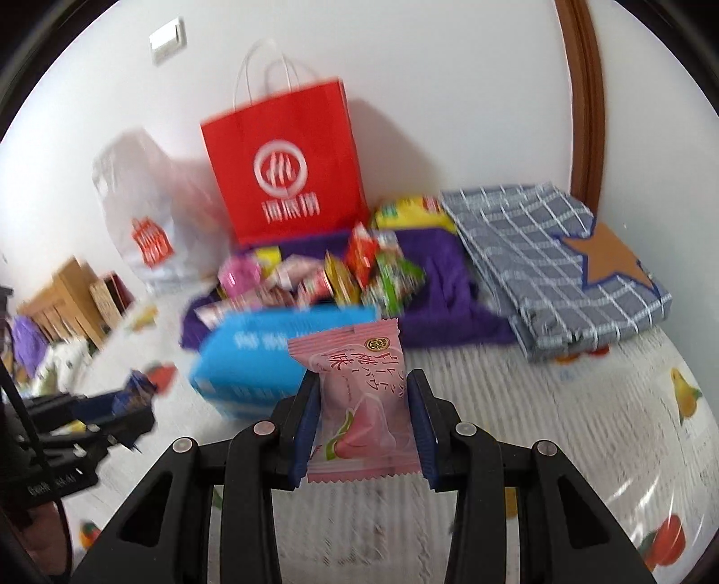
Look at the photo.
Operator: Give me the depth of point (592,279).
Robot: 26.2 centimeters.
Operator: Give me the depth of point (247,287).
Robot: 32.1 centimeters.
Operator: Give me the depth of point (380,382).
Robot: 10.6 centimeters.
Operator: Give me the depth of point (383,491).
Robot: 15.9 centimeters.
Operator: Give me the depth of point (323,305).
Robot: 29.8 centimeters.
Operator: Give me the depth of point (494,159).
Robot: 43.6 centimeters.
